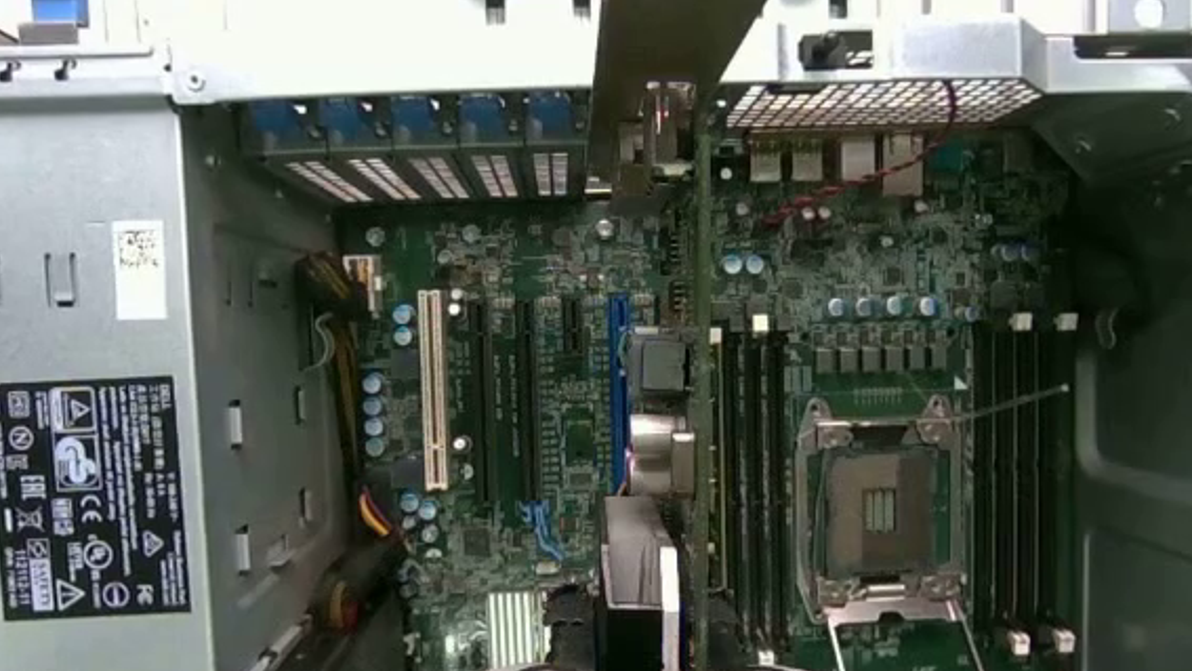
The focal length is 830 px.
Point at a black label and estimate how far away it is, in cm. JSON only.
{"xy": [89, 497], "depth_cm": 22.0}
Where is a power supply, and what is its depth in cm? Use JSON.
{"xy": [45, 221], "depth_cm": 21.6}
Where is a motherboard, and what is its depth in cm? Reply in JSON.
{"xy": [530, 409], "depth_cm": 36.7}
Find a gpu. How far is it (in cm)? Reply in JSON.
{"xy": [659, 638], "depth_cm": 11.6}
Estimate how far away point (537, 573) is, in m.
0.370
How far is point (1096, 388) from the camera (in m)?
0.367
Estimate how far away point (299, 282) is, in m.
0.309
